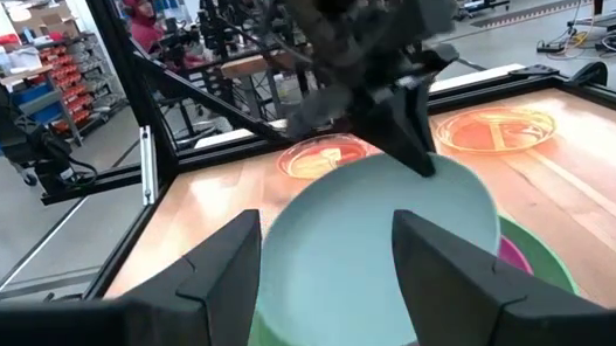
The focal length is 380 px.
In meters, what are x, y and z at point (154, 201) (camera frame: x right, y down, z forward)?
(-0.265, 0.049, 0.644)

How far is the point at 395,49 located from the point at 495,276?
265 mm

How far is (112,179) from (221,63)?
56.78 inches

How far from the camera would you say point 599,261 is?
0.328 metres

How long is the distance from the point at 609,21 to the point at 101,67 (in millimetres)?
5602

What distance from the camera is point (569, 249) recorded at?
1.138 feet

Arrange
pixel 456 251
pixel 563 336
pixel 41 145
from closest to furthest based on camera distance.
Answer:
pixel 563 336 < pixel 456 251 < pixel 41 145

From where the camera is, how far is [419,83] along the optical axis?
0.327 metres

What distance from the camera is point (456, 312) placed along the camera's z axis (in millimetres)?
75

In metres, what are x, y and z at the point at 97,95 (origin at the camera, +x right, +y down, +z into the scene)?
(-2.810, -1.039, 4.898)

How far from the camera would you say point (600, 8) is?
11.981ft

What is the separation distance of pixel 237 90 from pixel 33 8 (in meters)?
3.906

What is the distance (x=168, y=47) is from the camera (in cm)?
205.5

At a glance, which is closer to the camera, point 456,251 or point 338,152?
point 456,251

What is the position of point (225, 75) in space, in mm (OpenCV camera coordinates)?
(-440, -516, 1980)

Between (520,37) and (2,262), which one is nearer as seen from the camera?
(2,262)

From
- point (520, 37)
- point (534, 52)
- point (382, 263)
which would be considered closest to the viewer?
point (382, 263)

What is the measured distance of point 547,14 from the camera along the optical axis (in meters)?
4.420

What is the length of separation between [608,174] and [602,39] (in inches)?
146.25

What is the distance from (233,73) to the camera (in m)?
1.967

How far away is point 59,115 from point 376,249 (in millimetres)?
4674

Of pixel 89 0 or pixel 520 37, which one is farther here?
pixel 520 37

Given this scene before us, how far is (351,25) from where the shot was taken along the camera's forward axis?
0.309m
